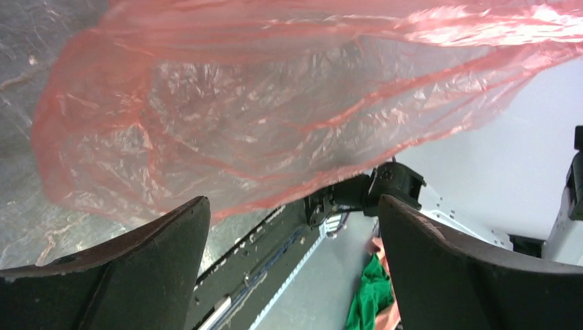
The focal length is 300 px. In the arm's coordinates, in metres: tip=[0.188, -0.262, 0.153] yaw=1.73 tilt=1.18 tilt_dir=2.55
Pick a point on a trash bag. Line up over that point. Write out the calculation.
Trash bag: pixel (159, 135)
Spot straight below the gripper: (128, 177)
Gap right in the image ≈ 0.027 m
Gap up in the image ≈ 0.030 m
Image right, in the arm's axes = (cos(yaw), sin(yaw)) = (cos(1.73), sin(1.73)) = (-0.159, 0.987)
Image up, in the arm's axes = (-sin(yaw), cos(yaw)) = (-0.987, -0.159)
Move = gap right × image right + gap up × image up = 0.027 × (-0.159, 0.987) + 0.030 × (-0.987, -0.159) = (-0.034, 0.022) m
Goal = tip + move = (0.188, -0.262) + (-0.034, 0.022) = (0.154, -0.240) m
Length of the move = √((-0.034)² + 0.022²) = 0.040 m
Already lined up (within 0.02 m)? 0.040 ≥ 0.02, so no
